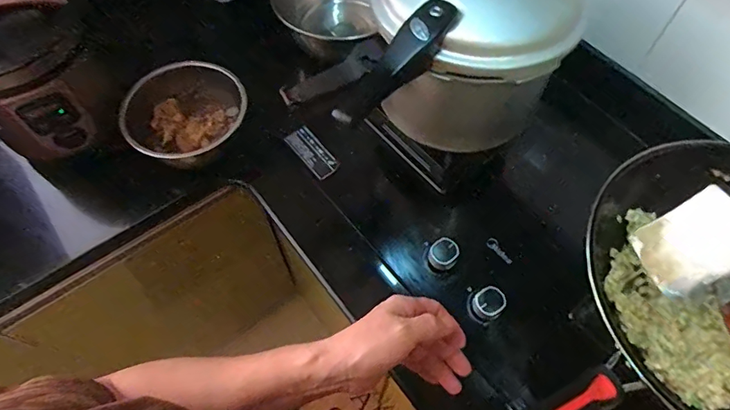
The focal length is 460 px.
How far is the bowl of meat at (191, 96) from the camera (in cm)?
73.8
